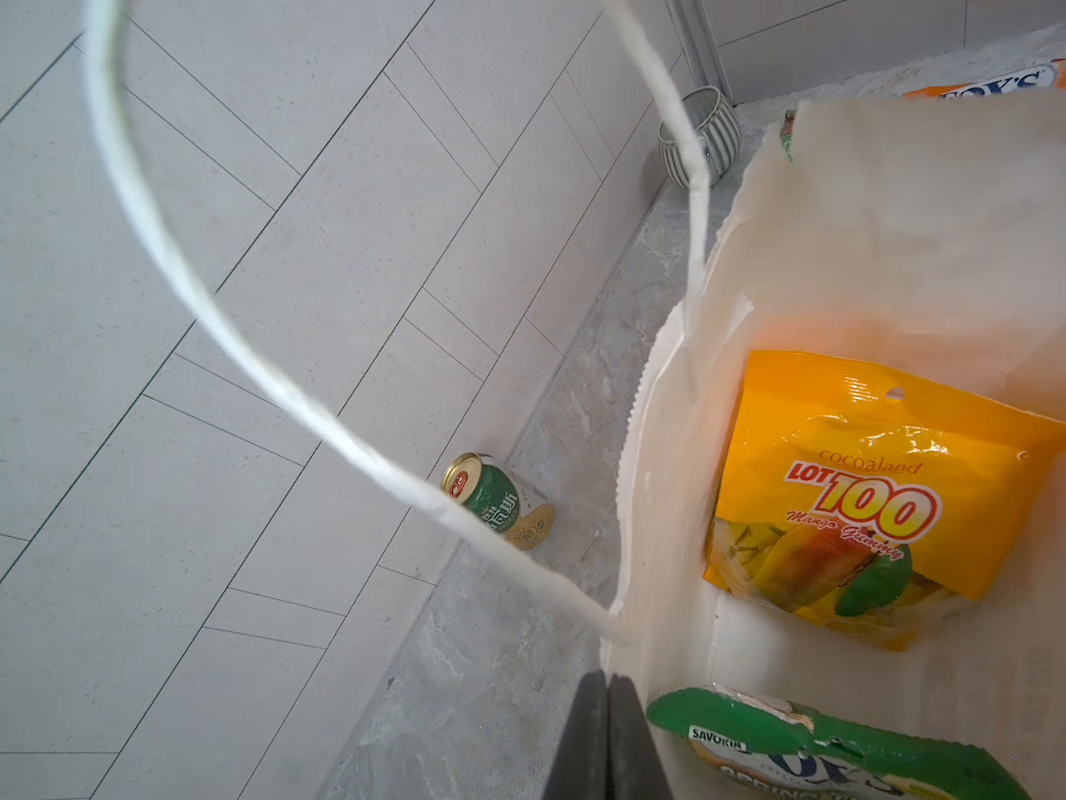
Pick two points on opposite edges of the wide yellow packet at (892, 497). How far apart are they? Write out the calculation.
Physical size ≈ 13.1 cm
Opposite edges: (851, 634), (929, 380)
Size in pixels = √((929 − 851)² + (634 − 380)²) = 266 px
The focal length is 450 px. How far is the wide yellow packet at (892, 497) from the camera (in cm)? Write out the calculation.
Depth = focal length × physical size ÷ size in pixels = 450 × 13.1 ÷ 266 = 22.2 cm
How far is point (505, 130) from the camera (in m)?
0.519
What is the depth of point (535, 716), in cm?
41.4
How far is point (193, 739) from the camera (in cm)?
44.6
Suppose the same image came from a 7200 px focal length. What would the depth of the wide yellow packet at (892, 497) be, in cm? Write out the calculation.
Depth = focal length × physical size ÷ size in pixels = 7200 × 13.1 ÷ 266 = 354.6 cm
